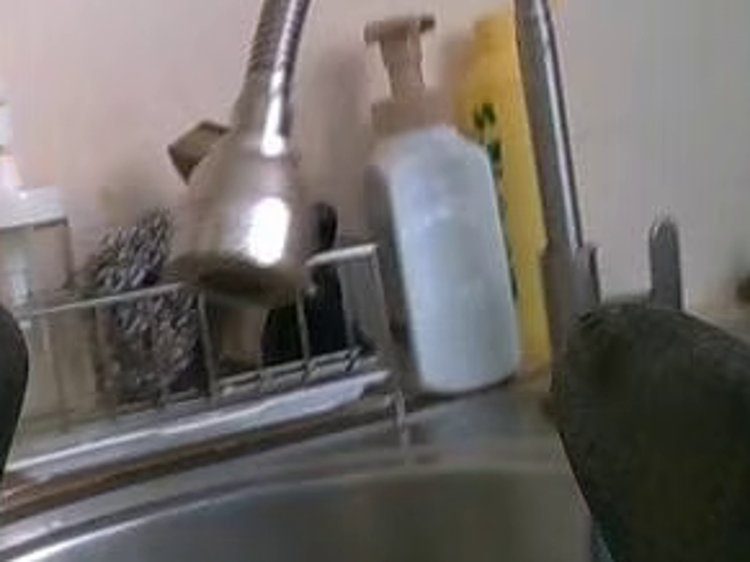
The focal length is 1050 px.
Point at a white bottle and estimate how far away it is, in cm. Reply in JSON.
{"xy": [434, 212], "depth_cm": 51.1}
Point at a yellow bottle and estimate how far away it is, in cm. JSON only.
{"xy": [490, 112], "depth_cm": 55.1}
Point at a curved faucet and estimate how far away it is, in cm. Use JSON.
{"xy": [246, 225], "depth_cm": 27.7}
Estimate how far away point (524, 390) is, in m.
0.50
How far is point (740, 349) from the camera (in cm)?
8.0
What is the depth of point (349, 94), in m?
0.56
